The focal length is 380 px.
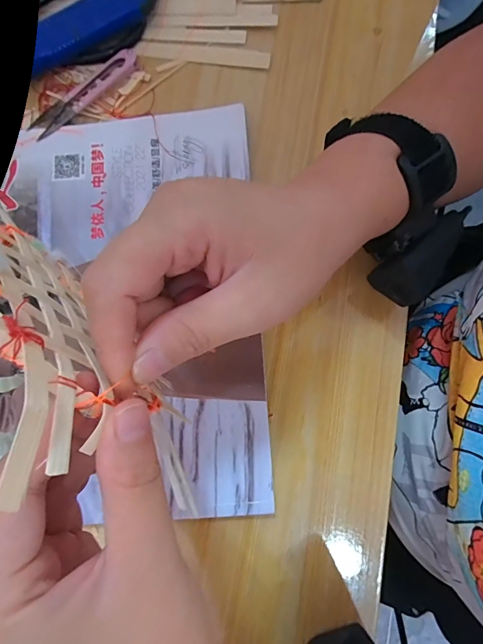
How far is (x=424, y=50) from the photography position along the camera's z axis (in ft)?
0.966

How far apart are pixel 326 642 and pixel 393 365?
0.159 metres

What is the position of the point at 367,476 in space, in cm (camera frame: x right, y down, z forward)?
(8.2, 10.1, 24.5)

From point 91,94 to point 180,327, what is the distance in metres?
0.257

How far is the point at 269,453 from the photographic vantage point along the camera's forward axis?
0.242m

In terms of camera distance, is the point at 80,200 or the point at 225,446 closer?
the point at 225,446

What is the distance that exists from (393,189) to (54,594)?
0.215 metres

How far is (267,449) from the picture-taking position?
243 mm

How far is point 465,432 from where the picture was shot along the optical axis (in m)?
0.214

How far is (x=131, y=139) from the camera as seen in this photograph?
0.286 meters

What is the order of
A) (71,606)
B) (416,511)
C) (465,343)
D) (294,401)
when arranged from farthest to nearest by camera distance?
(416,511) → (294,401) → (465,343) → (71,606)

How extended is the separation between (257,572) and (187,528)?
5.1cm

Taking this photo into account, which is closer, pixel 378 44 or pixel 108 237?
pixel 108 237

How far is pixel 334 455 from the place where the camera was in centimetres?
24.8

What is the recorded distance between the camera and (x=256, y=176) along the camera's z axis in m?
0.281

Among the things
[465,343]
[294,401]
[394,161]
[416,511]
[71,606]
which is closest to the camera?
[71,606]

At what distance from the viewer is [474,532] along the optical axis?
19.6 cm

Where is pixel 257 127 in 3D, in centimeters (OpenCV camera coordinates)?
(1.2, -15.1, 29.2)

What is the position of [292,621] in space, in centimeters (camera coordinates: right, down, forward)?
(3.1, 18.2, 22.8)

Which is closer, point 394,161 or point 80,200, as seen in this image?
point 394,161

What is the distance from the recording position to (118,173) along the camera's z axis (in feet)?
0.931

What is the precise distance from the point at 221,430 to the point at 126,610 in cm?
13.2

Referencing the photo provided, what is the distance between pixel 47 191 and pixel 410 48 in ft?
1.001
